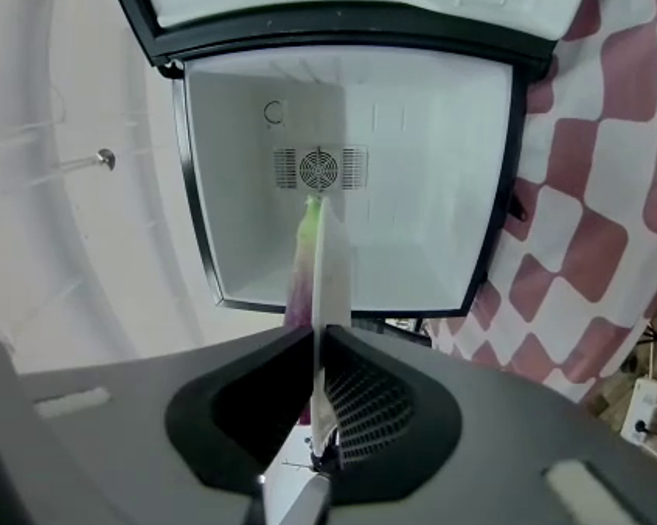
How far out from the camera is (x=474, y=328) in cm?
41.6

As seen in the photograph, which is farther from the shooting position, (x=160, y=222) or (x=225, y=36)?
(x=160, y=222)

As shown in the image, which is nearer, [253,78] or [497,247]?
[253,78]

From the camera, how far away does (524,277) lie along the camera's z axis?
11.14 inches

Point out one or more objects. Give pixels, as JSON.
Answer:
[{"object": "power strip", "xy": [645, 407]}, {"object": "eggplant", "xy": [300, 283]}]

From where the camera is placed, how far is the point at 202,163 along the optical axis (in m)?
0.29

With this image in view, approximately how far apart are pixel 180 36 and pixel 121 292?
3407 millimetres

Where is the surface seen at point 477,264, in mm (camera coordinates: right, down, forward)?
(237, 11, 343)

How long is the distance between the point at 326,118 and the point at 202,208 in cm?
29.8

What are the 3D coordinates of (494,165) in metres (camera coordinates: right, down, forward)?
(0.229, -0.123, 0.262)

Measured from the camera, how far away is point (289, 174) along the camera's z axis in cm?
48.7

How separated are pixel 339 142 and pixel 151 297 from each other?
3639 millimetres

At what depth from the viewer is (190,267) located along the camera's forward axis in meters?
3.31

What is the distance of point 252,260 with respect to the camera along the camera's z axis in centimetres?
47.3

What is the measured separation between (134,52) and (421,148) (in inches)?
147.67

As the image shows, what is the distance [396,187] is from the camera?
48.7cm

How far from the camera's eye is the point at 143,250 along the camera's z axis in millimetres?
2686

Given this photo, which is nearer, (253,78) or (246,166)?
(253,78)
